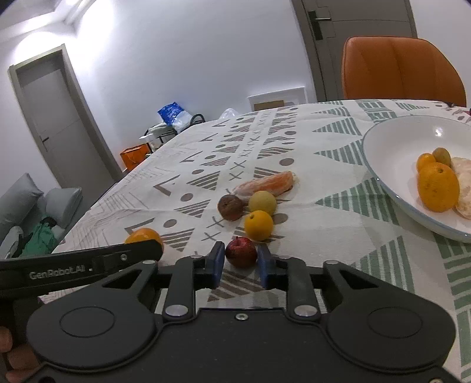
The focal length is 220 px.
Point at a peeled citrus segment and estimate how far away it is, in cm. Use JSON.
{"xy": [277, 184], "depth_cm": 21.3}
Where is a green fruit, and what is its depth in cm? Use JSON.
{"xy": [262, 200], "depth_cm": 19.4}
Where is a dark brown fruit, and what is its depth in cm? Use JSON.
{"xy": [229, 205], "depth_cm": 20.4}
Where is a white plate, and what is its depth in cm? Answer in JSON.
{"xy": [393, 145], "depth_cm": 19.7}
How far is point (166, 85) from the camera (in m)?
1.769
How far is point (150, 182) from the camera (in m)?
0.340
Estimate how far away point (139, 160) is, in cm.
227.9
